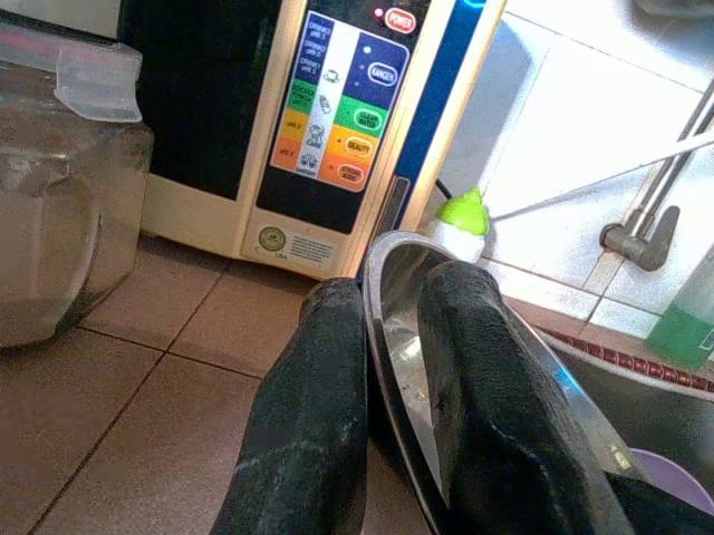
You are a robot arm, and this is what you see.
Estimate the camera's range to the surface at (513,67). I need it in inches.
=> 17.5 in
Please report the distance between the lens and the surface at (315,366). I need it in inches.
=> 2.6 in
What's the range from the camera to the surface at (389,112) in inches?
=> 11.7 in
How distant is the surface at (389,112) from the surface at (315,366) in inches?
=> 10.3 in
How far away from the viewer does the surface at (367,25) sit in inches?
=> 10.9 in
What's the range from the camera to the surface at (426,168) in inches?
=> 12.4 in
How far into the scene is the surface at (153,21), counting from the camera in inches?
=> 10.7 in
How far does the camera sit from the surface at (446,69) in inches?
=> 11.4 in
